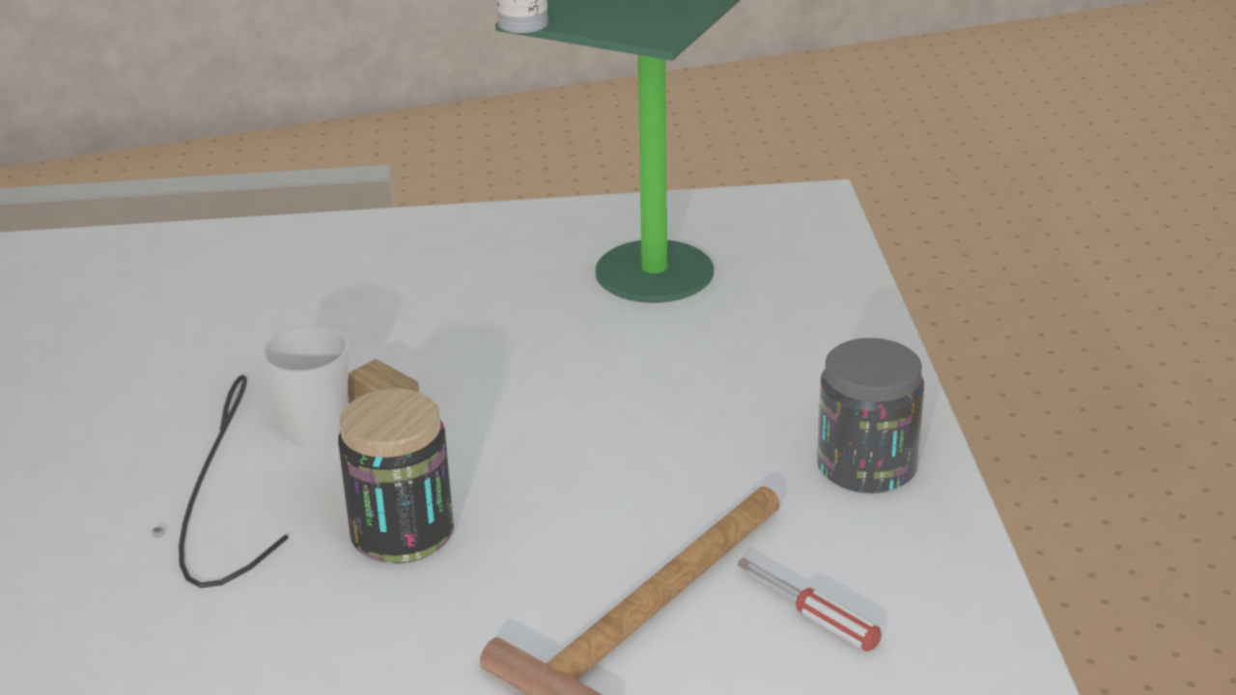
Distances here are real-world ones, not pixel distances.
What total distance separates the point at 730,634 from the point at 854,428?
0.219m

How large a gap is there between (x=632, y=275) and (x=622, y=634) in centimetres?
56.0

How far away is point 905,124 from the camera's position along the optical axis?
3.732 meters

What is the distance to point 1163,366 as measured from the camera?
115.37 inches

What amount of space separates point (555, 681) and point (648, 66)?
664 millimetres

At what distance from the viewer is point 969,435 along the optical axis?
9.109 feet

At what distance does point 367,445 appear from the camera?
139.8 cm

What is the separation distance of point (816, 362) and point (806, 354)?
1.6 cm

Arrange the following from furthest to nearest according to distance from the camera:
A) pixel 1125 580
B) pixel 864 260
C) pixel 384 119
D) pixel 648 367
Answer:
1. pixel 384 119
2. pixel 1125 580
3. pixel 864 260
4. pixel 648 367

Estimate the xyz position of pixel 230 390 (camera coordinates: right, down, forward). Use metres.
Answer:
(-0.363, 0.040, 1.676)

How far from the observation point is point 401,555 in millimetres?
1450

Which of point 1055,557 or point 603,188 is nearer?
point 1055,557

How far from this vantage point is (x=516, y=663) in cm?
132.0

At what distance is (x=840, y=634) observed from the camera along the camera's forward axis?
136.1 centimetres

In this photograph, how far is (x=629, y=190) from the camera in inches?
137.94

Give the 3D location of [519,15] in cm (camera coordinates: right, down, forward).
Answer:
(-8.7, -29.3, 158.1)

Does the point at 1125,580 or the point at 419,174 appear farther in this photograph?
the point at 419,174

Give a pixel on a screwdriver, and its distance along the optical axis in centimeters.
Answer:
(822,609), 137.1 centimeters
